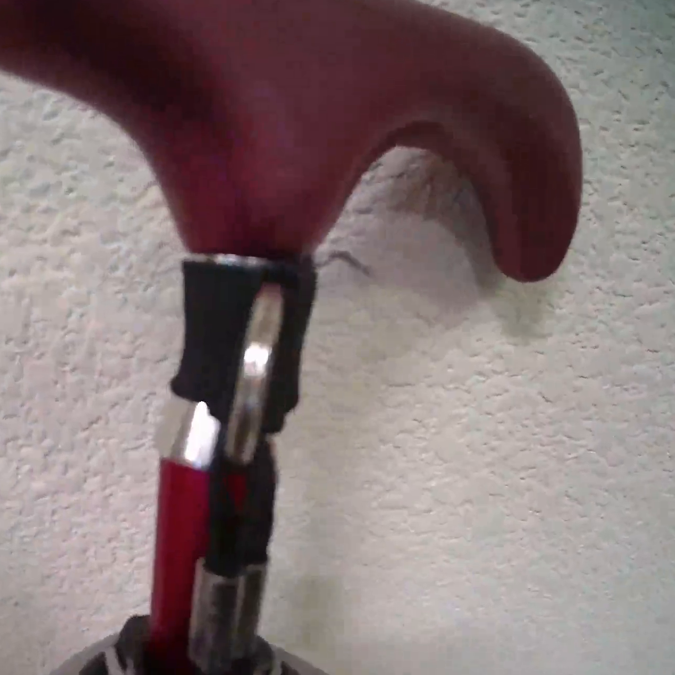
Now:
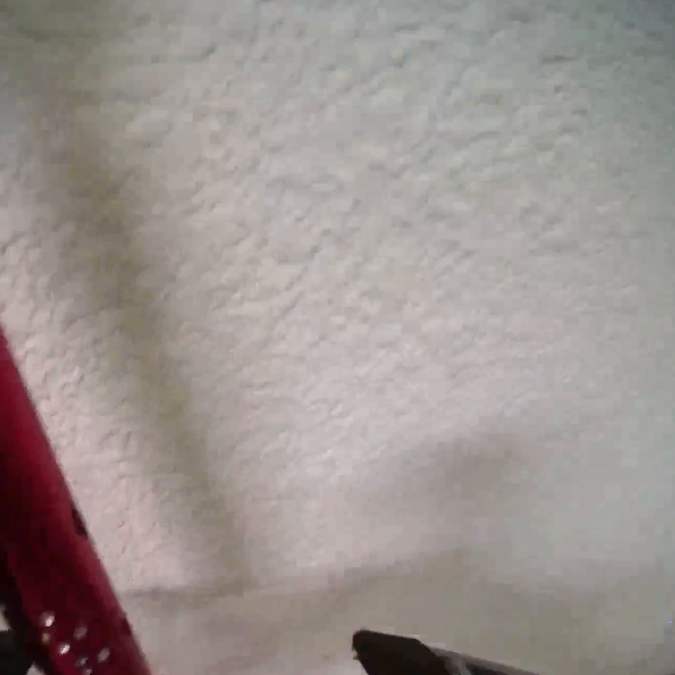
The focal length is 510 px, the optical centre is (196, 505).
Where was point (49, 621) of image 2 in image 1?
moved
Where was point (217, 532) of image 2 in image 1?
hidden
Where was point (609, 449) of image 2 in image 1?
[449, 655]
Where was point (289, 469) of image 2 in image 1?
hidden
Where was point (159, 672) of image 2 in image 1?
out of view
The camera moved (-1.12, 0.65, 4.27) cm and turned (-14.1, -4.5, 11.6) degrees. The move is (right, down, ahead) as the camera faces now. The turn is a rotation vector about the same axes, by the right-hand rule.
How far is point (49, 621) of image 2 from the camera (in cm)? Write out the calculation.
Match in image 1: it moved, so can't triangulate
Estimated depth: about 7.9 cm
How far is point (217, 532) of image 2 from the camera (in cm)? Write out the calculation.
Match in image 1: hidden, so can't triangulate
Estimated depth: about 15.2 cm
